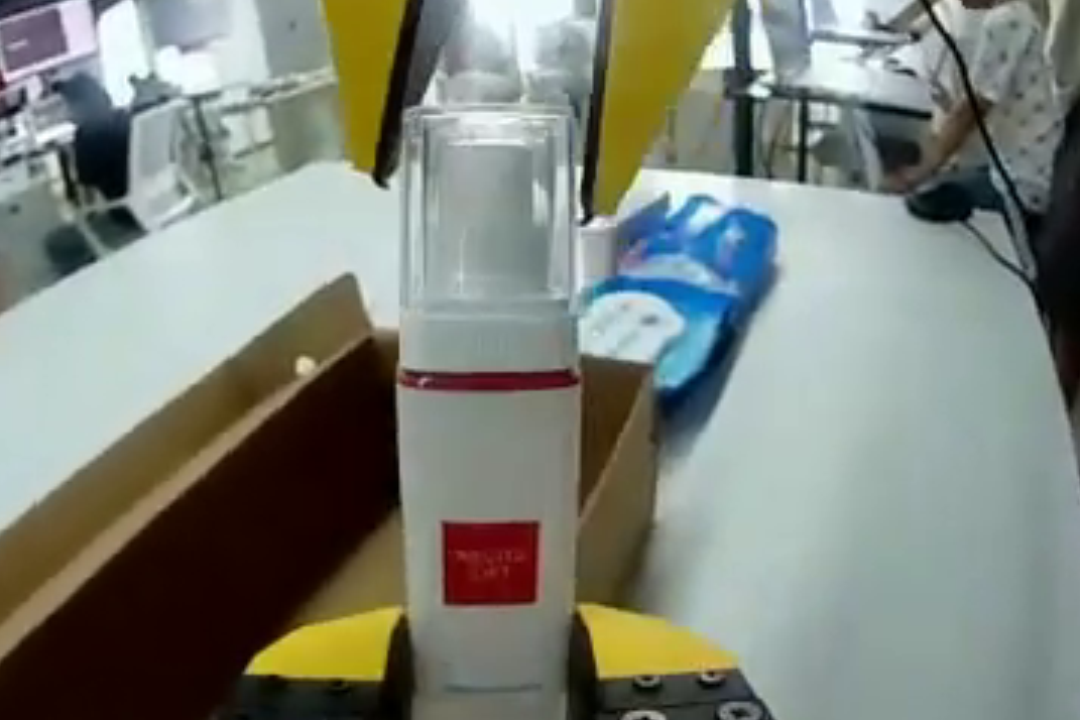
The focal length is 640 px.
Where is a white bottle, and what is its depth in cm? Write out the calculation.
Location: (488, 328)
Endpoints: (400, 440), (579, 440)
Size in the image = 579 − 400 = 179 px
Physical size ≈ 2.9 cm
Depth = focal length × physical size / size in the image = 640 × 2.9 / 179 = 10.4 cm
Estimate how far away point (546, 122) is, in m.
0.095
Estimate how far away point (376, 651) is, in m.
0.091
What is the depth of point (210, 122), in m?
3.506
